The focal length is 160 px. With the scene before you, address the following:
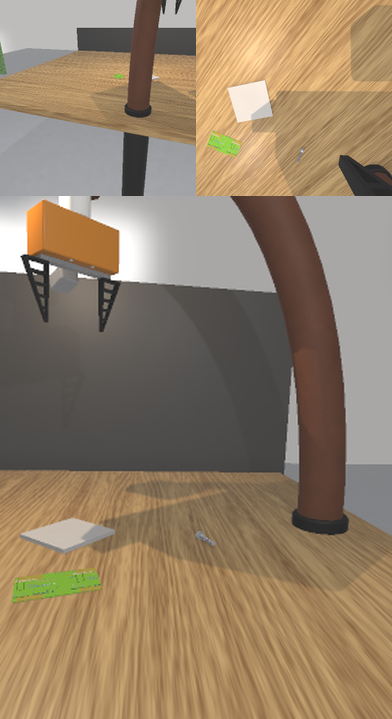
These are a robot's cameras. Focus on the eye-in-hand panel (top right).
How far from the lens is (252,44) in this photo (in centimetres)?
34.0

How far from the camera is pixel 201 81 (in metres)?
0.34

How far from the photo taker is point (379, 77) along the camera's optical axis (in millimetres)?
397

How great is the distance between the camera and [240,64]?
0.35 meters

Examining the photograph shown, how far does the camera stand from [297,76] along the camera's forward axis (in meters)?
0.37

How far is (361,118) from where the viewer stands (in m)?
0.42

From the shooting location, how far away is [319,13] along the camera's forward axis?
34.2 centimetres

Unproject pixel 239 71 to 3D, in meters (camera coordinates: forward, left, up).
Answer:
(0.352, 0.129, 0.063)

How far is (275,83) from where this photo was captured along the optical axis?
0.37 meters

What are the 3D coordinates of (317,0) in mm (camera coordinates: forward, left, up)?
(336, -44, 198)

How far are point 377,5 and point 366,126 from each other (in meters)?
0.27

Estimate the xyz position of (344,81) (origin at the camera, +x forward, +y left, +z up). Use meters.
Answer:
(0.389, -0.113, 0.038)

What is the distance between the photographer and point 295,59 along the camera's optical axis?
1.185 ft
